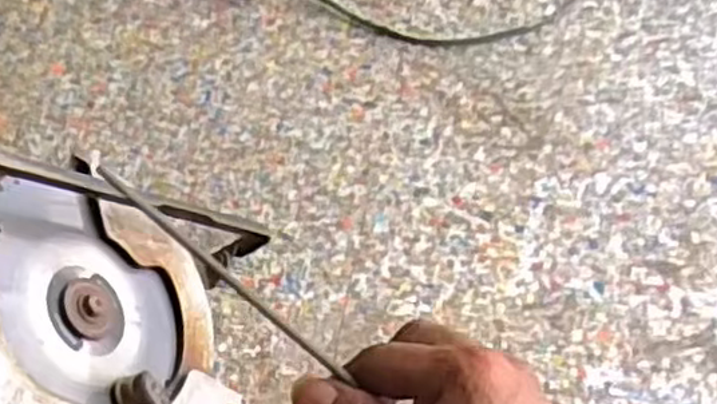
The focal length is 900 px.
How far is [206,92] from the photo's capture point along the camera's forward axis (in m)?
0.794

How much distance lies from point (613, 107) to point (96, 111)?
1.446 feet

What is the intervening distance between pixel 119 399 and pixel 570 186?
0.432 m

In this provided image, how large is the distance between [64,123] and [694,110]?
1.751 feet

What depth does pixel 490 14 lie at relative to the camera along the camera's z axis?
85.6cm

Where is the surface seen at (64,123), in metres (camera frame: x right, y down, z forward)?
(-0.258, -0.070, 0.767)

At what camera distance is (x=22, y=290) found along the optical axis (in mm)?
466

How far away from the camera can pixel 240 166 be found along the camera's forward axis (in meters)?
0.756

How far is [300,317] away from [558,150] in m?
0.261

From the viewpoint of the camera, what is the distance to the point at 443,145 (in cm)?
78.0

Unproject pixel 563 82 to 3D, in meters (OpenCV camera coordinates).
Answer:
(0.170, -0.100, 0.823)

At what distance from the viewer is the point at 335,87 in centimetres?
80.6

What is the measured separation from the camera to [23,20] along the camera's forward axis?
0.821m

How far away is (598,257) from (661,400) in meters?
0.119

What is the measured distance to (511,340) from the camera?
0.689 metres

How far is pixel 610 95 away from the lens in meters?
0.820

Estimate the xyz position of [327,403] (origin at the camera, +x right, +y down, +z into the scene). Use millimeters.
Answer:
(-13, 79, 351)
